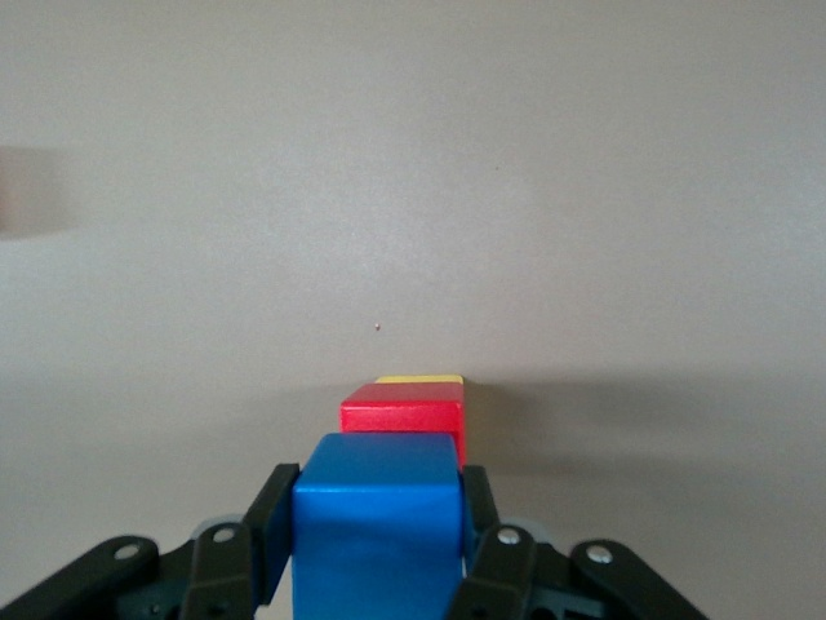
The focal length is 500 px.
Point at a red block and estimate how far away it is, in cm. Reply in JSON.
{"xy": [380, 407], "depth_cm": 18.4}
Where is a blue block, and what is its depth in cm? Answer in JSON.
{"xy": [377, 496], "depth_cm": 13.7}
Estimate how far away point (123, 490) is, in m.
0.309
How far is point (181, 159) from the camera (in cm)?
29.9
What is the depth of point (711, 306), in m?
0.276
